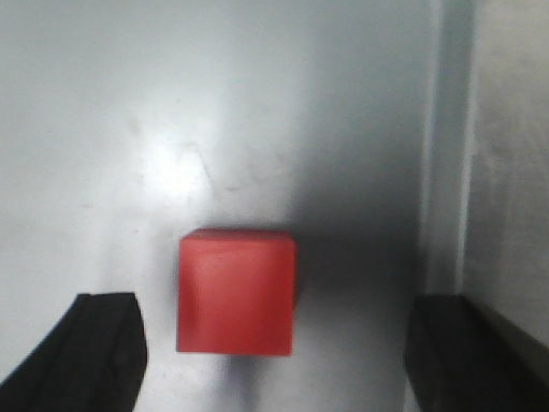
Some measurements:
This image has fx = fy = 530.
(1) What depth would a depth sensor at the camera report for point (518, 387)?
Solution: ~8.6 cm
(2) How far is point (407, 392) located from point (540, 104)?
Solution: ~11.2 cm
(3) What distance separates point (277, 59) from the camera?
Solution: ~18.9 cm
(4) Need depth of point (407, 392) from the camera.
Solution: ~19.4 cm
